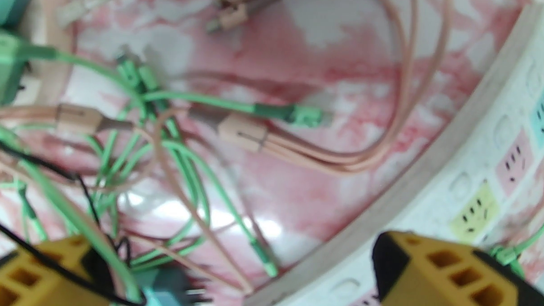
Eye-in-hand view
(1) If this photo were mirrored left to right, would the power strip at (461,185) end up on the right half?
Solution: no
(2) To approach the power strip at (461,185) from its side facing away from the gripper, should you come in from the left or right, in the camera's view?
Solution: right
